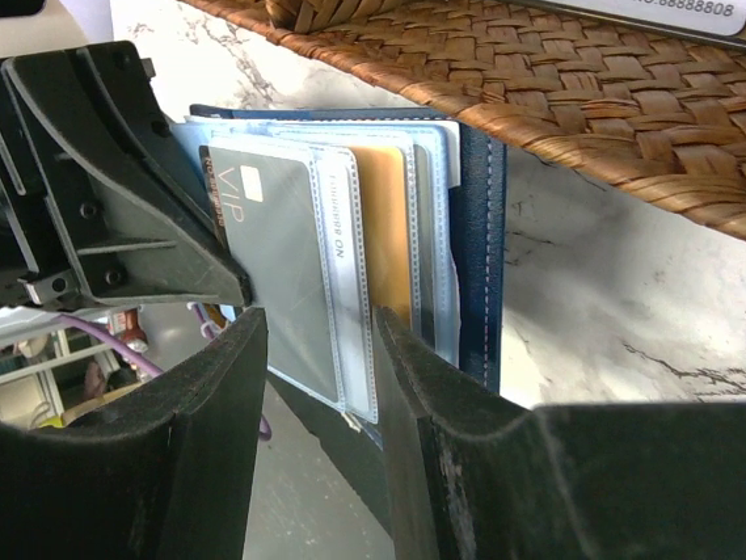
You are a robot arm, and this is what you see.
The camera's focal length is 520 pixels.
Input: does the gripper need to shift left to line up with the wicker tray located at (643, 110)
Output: no
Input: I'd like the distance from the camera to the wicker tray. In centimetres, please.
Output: Roughly 10 cm from the viewpoint.
